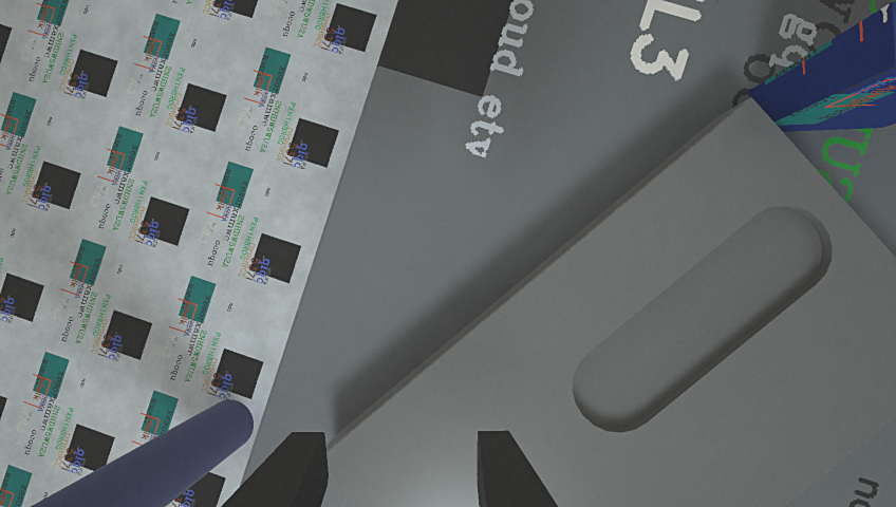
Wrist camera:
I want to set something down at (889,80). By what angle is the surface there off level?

About 90°.

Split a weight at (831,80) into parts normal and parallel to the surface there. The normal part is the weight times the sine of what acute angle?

About 0°.

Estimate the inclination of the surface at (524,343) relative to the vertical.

About 90°.

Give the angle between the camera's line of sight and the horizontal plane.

About 87°.

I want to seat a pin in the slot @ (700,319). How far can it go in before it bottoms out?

About 0.5 centimeters.

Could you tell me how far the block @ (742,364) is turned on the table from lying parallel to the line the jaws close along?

About 40°.

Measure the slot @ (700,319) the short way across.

About 3.4 centimeters.

